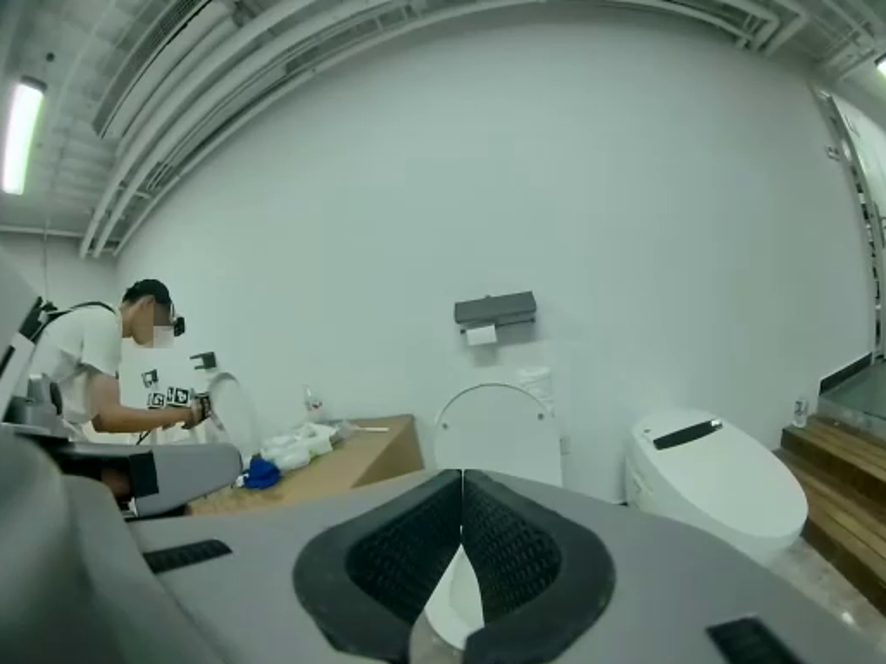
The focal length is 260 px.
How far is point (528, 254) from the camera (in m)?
0.937
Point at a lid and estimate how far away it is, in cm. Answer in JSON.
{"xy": [492, 426], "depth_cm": 72.3}
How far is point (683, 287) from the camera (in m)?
0.852
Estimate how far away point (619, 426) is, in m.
0.953
